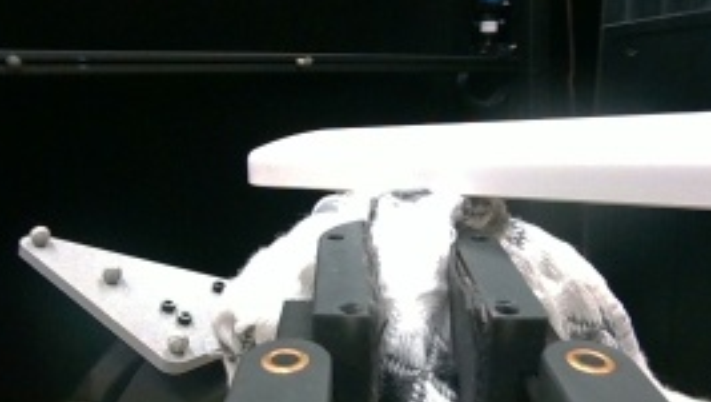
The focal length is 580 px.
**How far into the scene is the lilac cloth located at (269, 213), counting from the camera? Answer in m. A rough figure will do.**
Lilac cloth not found

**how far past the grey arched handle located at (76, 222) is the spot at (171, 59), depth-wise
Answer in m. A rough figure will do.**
No grey arched handle visible

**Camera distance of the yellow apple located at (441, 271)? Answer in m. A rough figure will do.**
No yellow apple in view

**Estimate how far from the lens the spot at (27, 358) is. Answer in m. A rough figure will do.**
1.08

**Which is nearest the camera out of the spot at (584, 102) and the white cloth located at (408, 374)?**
white cloth located at (408, 374)

